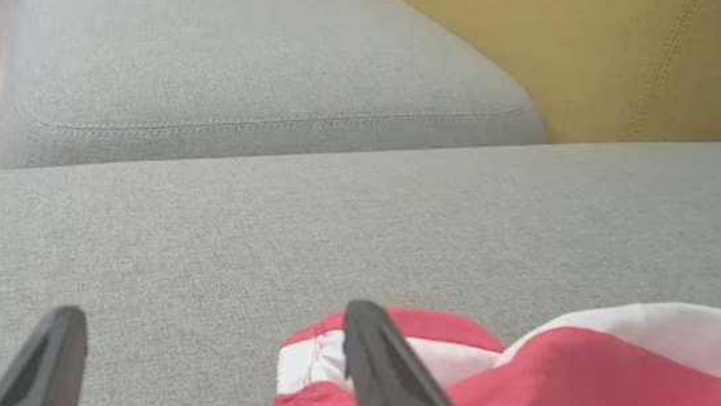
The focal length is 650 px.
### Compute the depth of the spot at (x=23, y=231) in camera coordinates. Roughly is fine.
33 centimetres

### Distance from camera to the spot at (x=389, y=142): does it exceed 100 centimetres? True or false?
false

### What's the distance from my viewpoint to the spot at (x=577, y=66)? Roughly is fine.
77 centimetres

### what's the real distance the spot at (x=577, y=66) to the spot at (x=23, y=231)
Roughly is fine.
61 centimetres

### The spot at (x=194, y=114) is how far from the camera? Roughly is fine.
59 centimetres

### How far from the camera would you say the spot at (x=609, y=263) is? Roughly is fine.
38 centimetres

